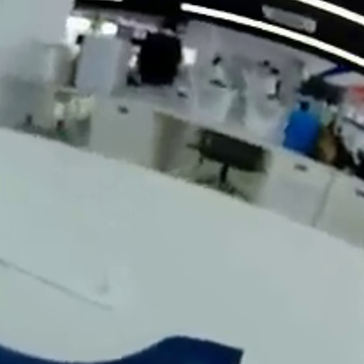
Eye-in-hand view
The spot at column 361, row 50 sits 5.33 m from the camera.
The Euclidean distance from the spot at column 39, row 2 to the spot at column 81, row 113 measures 1.38 m.
The distance between the lens and the spot at column 39, row 2 is 2.81 m.
Between the spot at column 313, row 85 and the spot at column 81, row 113, the one lying at greater depth is the spot at column 313, row 85.
